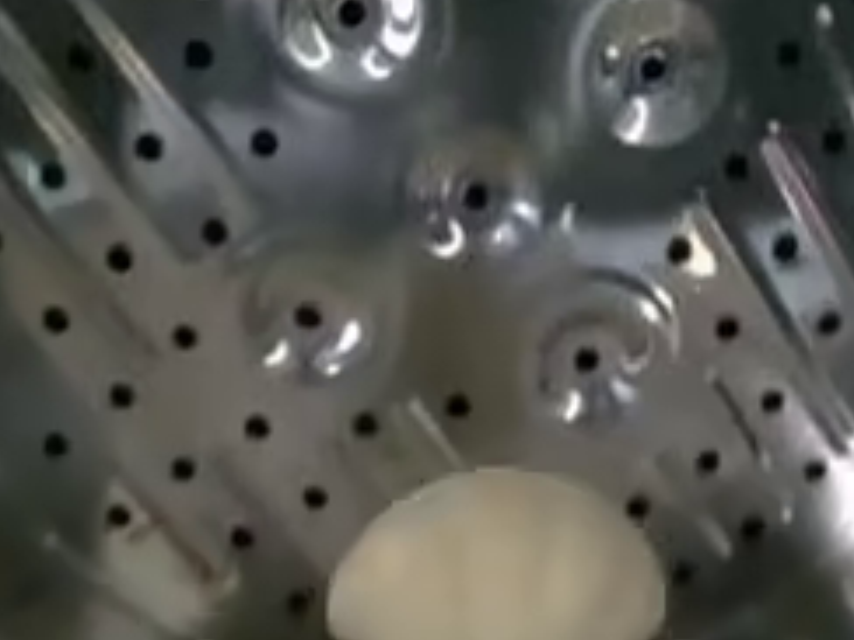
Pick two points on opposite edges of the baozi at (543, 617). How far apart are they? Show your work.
Actual size: about 6.8 cm
Opposite edges: (327, 617), (663, 617)
Size in the image = 663 - 327 = 336 px
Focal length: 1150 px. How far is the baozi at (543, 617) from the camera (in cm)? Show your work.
Depth = focal length * actual size / size in the image = 1150 * 6.8 / 336 = 23.3 cm
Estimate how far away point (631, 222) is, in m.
0.28
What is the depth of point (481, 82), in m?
0.27
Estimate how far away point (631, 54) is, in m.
0.27
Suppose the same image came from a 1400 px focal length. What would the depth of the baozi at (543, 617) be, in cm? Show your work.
Depth = focal length * actual size / size in the image = 1400 * 6.8 / 336 = 28.3 cm
